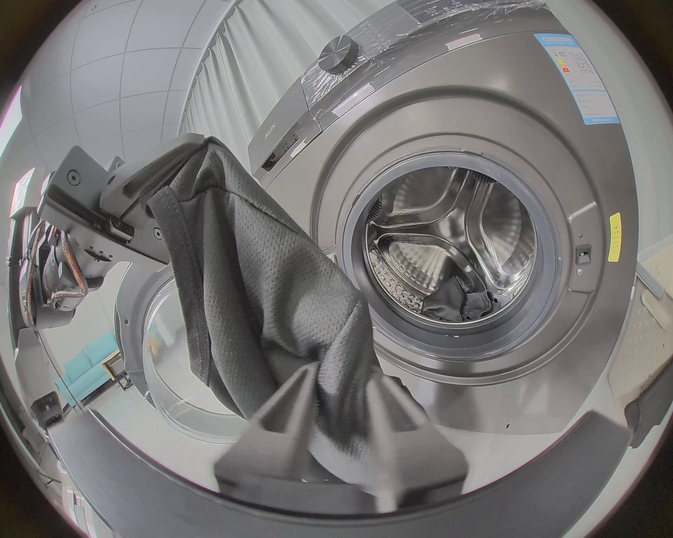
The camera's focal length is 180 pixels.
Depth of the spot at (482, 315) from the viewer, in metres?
Around 0.299m.

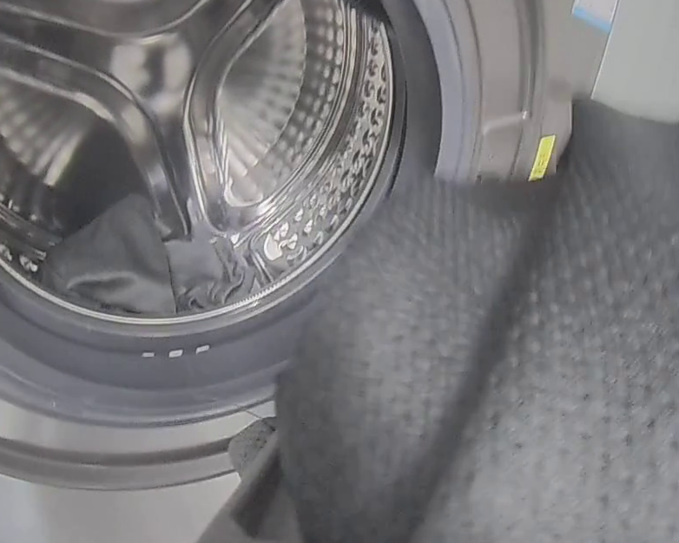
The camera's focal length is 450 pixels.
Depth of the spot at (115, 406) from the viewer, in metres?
Around 0.268m.

